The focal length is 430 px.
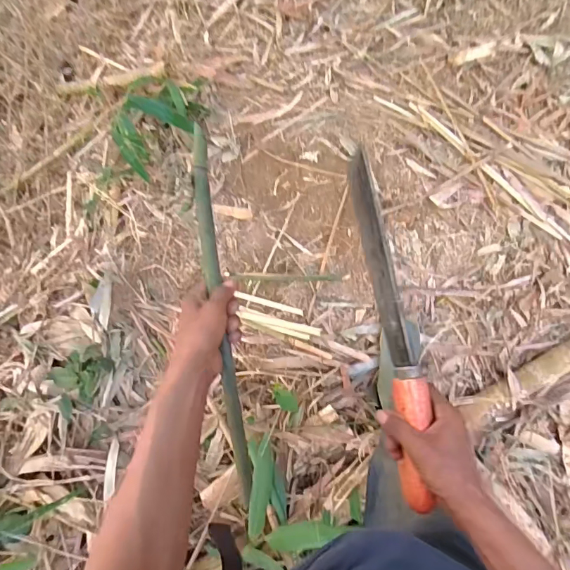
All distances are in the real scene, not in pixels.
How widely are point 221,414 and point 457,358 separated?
2.069 feet

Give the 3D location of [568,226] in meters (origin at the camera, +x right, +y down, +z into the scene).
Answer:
(0.803, -0.164, 1.219)

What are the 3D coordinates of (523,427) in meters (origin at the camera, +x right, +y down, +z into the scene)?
(0.597, 0.356, 1.077)

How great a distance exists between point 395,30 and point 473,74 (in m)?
0.313

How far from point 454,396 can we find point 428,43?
1130mm

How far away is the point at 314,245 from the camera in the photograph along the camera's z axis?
48.32 inches

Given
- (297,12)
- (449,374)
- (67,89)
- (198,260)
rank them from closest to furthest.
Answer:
(449,374)
(198,260)
(297,12)
(67,89)

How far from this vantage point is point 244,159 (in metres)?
1.349

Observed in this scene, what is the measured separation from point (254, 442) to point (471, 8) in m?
1.585

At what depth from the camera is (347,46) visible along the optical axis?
4.875 feet

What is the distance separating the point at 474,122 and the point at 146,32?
4.667 feet

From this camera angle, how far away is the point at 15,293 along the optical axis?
5.799 feet

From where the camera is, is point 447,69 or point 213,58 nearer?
point 447,69

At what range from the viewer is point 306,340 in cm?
115.9

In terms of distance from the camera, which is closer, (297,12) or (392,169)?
(392,169)

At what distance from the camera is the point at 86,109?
6.600 feet

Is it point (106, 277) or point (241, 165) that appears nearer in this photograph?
point (106, 277)

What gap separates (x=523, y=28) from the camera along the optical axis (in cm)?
143.4

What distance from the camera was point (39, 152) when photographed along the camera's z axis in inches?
94.49

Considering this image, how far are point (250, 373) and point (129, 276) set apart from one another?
46.4cm

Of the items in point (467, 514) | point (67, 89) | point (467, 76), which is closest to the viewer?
point (467, 514)

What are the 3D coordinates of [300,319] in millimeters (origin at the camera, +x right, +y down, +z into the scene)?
(43, 93, 1180)

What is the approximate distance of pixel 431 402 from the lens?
1.423ft
